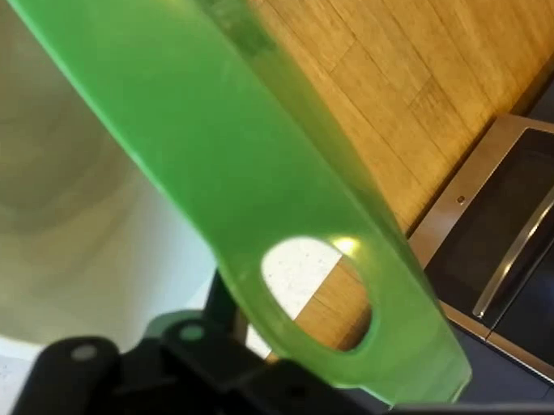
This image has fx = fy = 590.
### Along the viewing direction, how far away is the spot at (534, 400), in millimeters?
1562 millimeters.

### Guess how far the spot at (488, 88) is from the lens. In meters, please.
2.127 meters.

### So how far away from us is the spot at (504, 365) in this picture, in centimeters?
166.4 centimeters.

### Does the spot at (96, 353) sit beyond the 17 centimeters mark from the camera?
No.

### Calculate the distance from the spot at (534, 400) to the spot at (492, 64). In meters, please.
1.161 meters.

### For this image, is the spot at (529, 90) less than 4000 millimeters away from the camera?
Yes.

